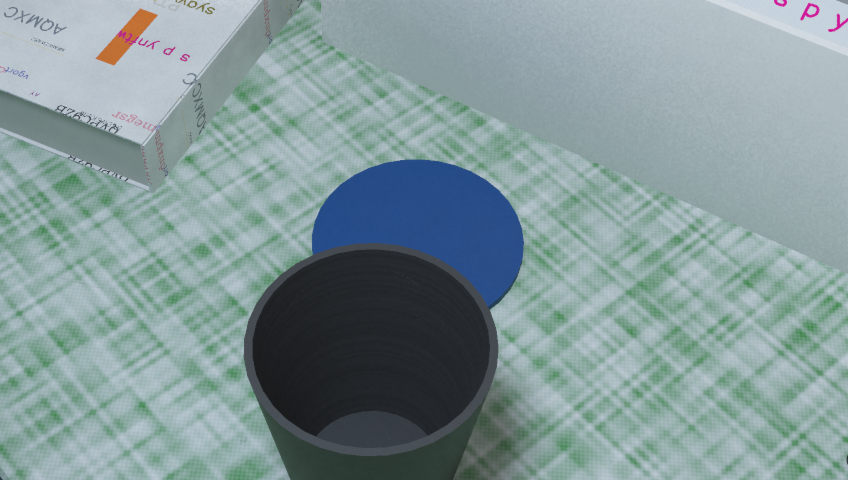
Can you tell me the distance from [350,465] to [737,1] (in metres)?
0.323

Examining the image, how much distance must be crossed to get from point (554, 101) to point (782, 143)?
0.366ft

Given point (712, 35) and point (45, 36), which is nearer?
point (712, 35)

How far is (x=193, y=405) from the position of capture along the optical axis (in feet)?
1.865

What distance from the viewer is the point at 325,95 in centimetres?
68.0

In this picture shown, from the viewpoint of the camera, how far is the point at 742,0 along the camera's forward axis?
0.650 m

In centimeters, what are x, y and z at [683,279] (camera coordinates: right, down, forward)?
(11.8, 1.8, 61.6)

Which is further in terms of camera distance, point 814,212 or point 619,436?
point 814,212

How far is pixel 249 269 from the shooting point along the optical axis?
61.3cm

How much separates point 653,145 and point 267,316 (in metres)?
0.227

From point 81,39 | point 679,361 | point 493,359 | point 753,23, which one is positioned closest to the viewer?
point 493,359

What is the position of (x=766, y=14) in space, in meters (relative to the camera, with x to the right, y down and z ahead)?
(0.163, -0.107, 0.646)

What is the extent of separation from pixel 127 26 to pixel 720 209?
29.6 cm

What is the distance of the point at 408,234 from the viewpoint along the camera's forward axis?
62.2 cm

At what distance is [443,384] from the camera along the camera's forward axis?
1.740 feet

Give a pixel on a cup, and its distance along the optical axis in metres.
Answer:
(371, 364), 0.544 metres

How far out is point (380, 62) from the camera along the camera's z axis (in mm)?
691

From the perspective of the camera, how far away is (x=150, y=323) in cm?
59.3
